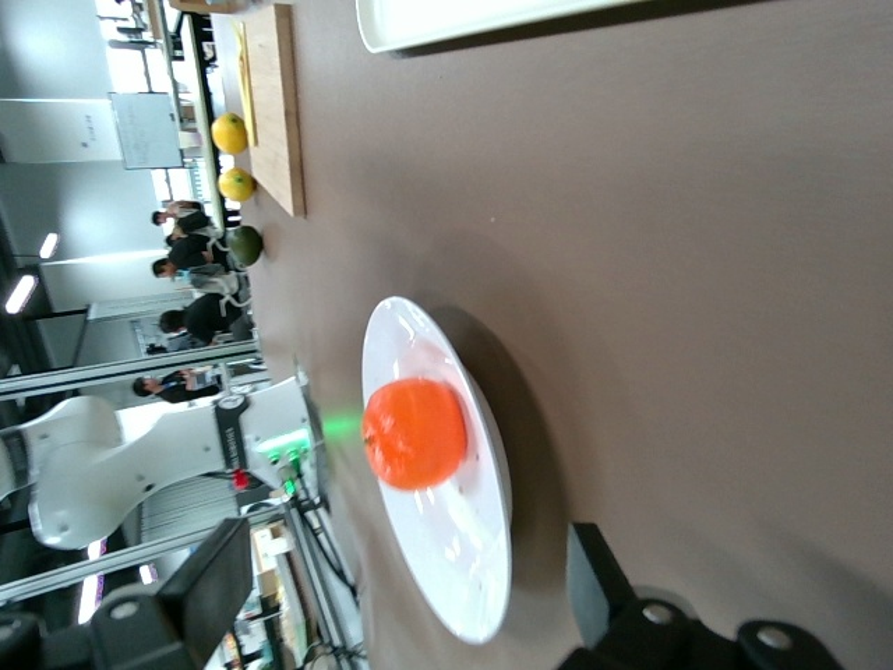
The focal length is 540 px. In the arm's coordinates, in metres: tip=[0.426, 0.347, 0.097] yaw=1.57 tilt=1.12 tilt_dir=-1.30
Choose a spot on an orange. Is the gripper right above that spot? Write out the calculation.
Orange: pixel (413, 425)
Going straight down, the gripper lands at: (653, 448)
Offset right in the image ≈ -0.141 m
Offset up in the image ≈ -0.049 m, after correcting for the viewing angle (in raw pixels, the point is above the landing spot)
Image right, in the arm's axes = (cos(yaw), sin(yaw)) = (cos(1.57), sin(1.57)) = (0.001, 1.000)
Image up, in the arm's axes = (-sin(yaw), cos(yaw)) = (-1.000, 0.001)
Move = offset right * image right + offset up * image up = -0.141 * (0.001, 1.000) + (-0.049) * (-1.000, 0.001) = (0.049, -0.141) m
New position = tip + move = (0.426, 0.347) + (0.049, -0.141) = (0.475, 0.206) m
Length of the move = sqrt(0.049^2 + (-0.141)^2) = 0.149 m
Lined up (within 0.02 m)? 0.149 >= 0.02, so no
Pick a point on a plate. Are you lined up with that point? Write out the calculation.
Plate: pixel (451, 524)
Going straight down, the gripper lands at: (653, 448)
Offset right in the image ≈ -0.145 m
Offset up in the image ≈ -0.136 m
Image right, in the arm's axes = (cos(yaw), sin(yaw)) = (cos(1.57), sin(1.57)) = (0.001, 1.000)
Image up, in the arm's axes = (-sin(yaw), cos(yaw)) = (-1.000, 0.001)
Move = offset right * image right + offset up * image up = -0.145 * (0.001, 1.000) + (-0.136) * (-1.000, 0.001) = (0.136, -0.145) m
New position = tip + move = (0.426, 0.347) + (0.136, -0.145) = (0.562, 0.202) m
Length of the move = sqrt(0.136^2 + (-0.145)^2) = 0.199 m
Lined up (within 0.02 m)? 0.199 >= 0.02, so no
